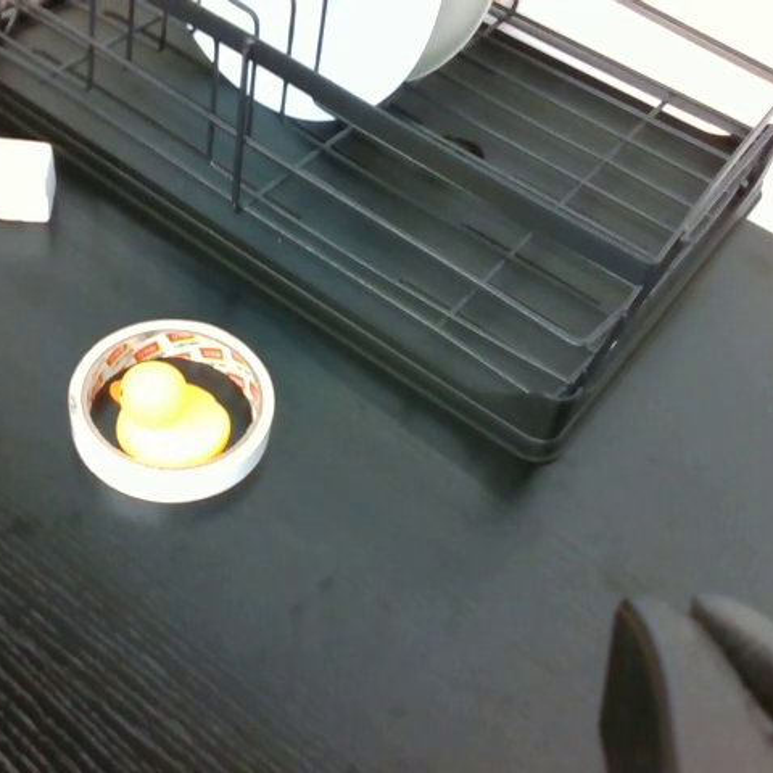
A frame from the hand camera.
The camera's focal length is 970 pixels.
<question>Suppose I mirror this picture across its vertical axis. Would the rubber duck then appear on the right or left?</question>
<answer>right</answer>
<question>If the tape roll were dragged vertically to the bottom of the photo, would the bottom-right quarter contain it?</question>
<answer>no</answer>
